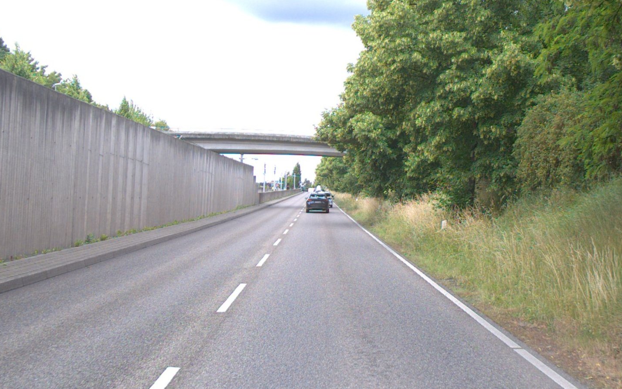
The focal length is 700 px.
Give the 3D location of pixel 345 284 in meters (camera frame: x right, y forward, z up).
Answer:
(0.61, 12.35, -1.52)

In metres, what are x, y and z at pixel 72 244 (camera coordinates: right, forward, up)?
(-5.55, 16.58, -1.12)

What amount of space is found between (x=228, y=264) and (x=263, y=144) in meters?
50.2

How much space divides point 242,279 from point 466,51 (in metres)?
10.1

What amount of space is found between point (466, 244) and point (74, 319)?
10.1 meters

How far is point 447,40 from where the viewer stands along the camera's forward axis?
1933 centimetres

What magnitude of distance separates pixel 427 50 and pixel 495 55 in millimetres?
1937

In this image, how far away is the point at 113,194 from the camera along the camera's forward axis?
19.7 m

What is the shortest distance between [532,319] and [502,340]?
160 centimetres

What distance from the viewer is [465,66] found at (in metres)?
19.9

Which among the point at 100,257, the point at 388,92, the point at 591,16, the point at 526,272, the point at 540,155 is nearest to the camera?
the point at 591,16

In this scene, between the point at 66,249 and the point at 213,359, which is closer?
the point at 213,359

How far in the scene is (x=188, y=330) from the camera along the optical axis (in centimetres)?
797

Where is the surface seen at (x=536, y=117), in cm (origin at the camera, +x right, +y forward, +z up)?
(558, 1713, 182)

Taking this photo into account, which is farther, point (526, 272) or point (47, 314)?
point (526, 272)

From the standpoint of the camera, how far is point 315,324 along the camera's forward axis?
8569 mm

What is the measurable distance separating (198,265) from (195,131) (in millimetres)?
52021

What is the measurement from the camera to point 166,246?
20.0 meters

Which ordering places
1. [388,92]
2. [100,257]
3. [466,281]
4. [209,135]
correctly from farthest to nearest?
[209,135]
[388,92]
[100,257]
[466,281]

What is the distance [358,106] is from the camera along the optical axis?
71.5ft

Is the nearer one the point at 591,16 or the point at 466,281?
the point at 591,16

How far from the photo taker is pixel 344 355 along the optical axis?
6925mm

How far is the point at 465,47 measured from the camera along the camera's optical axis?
19295 mm
